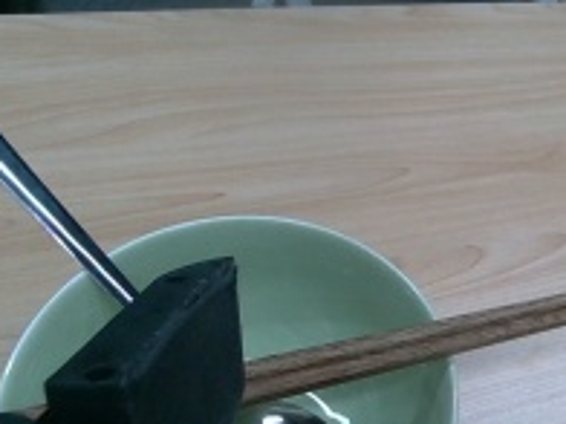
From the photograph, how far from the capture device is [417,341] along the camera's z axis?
0.566 feet

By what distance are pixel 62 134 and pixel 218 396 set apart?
0.952ft

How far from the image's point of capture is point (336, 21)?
441 mm

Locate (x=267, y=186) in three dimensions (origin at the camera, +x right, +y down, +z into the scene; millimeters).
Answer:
(-7, -13, 327)

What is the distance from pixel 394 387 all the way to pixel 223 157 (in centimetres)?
17.6

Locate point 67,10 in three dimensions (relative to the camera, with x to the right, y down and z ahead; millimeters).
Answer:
(-475, -455, 1564)

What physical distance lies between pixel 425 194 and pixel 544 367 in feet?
0.37

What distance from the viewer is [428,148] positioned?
1.147ft

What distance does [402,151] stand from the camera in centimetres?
34.8

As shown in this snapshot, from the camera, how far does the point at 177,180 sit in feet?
1.08

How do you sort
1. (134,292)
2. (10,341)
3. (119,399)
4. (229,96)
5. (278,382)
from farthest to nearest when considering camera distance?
(229,96) → (10,341) → (134,292) → (278,382) → (119,399)

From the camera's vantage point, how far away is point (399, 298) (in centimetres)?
19.7

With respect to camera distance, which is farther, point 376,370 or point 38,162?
point 38,162

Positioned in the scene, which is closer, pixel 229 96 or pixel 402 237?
pixel 402 237

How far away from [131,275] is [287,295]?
0.05 m

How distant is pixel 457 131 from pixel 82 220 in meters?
0.21

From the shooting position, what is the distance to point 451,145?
0.35 m

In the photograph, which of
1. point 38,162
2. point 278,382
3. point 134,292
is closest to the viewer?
point 278,382

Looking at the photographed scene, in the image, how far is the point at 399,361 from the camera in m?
0.17

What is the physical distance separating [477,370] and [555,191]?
0.428ft

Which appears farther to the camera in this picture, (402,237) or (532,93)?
(532,93)

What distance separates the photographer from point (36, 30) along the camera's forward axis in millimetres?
417

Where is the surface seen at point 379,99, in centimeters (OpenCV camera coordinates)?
(6.0, -6.8, 38.1)
